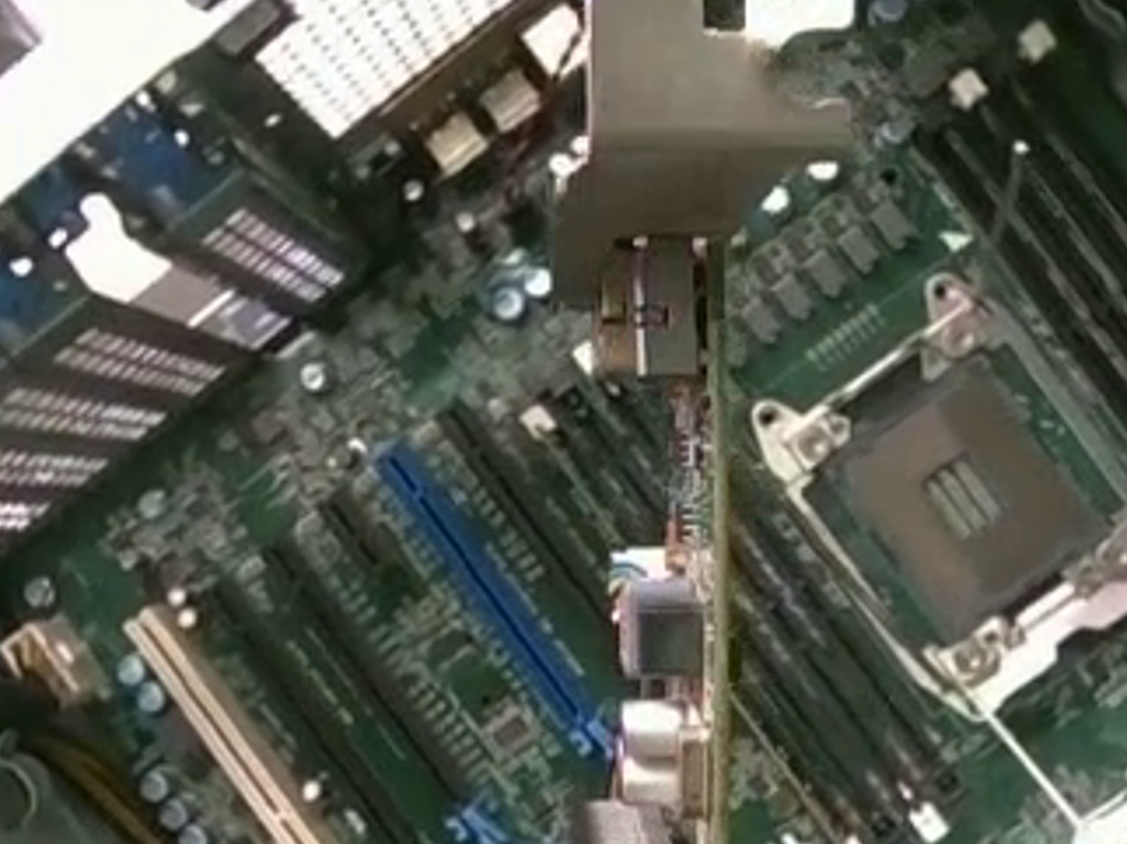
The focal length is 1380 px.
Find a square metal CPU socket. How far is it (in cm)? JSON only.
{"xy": [939, 474], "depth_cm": 36.4}
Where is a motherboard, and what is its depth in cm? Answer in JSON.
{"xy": [1086, 712], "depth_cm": 36.5}
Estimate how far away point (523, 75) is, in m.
0.354
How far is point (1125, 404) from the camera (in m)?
0.357
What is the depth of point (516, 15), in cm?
33.7
